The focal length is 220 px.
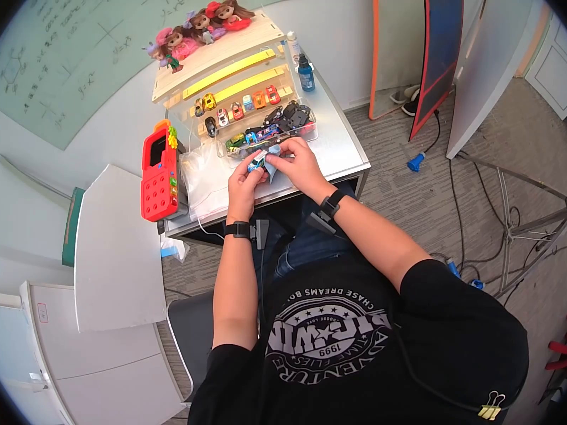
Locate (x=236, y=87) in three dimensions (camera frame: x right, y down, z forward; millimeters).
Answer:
(-136, -361, 545)

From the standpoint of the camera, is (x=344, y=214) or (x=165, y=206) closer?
(x=344, y=214)

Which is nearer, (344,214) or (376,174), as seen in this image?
(344,214)

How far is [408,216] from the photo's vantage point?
3.615 ft

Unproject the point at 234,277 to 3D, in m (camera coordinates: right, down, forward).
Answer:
(-0.097, 0.129, 0.414)

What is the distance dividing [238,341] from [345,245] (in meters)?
0.33

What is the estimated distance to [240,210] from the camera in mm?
461

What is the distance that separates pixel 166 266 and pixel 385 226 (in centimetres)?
145.6

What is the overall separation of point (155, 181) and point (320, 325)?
52.2 centimetres

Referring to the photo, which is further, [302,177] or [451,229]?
[451,229]

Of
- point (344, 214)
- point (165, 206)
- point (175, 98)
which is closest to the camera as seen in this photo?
point (344, 214)

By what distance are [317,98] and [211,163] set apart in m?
0.37

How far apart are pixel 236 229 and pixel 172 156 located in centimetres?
29.3

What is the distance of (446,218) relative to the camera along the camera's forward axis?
3.434 ft

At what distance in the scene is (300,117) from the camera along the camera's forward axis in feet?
1.63

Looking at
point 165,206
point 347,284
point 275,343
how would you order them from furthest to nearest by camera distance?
point 165,206 → point 347,284 → point 275,343

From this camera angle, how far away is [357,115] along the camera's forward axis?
137.8cm

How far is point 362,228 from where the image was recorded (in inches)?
15.88

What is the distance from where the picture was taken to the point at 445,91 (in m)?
1.11

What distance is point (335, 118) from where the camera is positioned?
54.9 cm

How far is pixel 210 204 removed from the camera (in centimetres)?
53.9

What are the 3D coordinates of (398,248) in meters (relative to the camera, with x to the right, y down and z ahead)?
(0.208, 0.066, 0.354)

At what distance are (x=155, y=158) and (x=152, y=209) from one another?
0.20m
